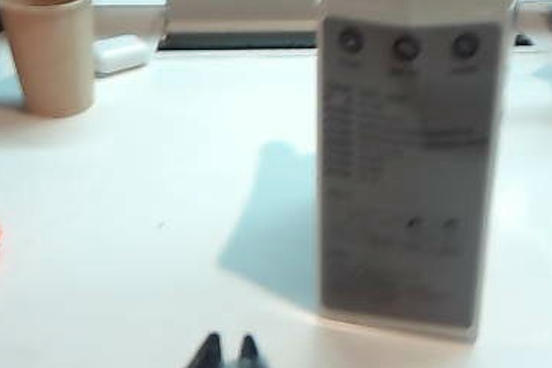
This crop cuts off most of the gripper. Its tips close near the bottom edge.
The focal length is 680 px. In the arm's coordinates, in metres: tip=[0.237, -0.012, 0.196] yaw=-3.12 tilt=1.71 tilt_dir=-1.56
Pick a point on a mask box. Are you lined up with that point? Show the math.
Mask box: pixel (415, 126)
Where the gripper would land, going straight down: below the picture
Error right in the picture ≈ 0.057 m
Error up in the picture ≈ 0.185 m
Picture right, in the arm's axes = (cos(yaw), sin(yaw)) = (cos(-3.12), sin(-3.12)) = (-1.000, -0.022)
Picture up, in the arm's axes = (-sin(yaw), cos(yaw)) = (0.022, -1.000)
Move = error right * picture right + error up * picture up = 0.057 * (-1.000, -0.022) + 0.185 * (0.022, -1.000) = (-0.053, -0.186) m
Target = tip + move = (0.237, -0.012) + (-0.053, -0.186) = (0.184, -0.198) m
Distance to move = sqrt((-0.053)^2 + (-0.186)^2) = 0.193 m
Lined up (within 0.02 m)? 0.193 >= 0.02, so no
